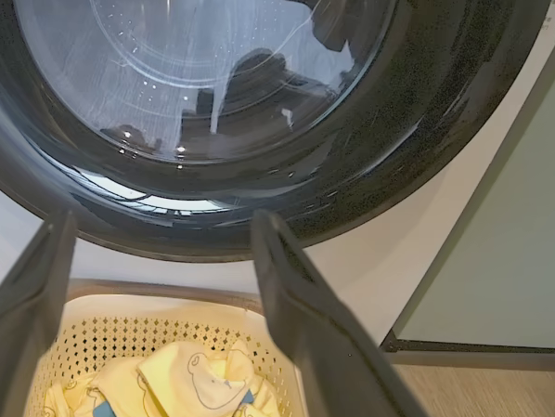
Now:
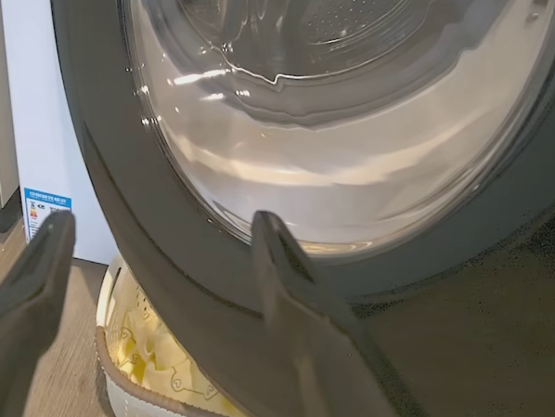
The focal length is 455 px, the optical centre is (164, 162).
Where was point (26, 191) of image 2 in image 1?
out of view
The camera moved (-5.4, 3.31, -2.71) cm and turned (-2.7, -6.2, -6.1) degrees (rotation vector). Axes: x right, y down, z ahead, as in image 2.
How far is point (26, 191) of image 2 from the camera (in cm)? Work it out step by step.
Same point in image 1: out of view, so can't triangulate
Depth by eye ~ 60.2 cm
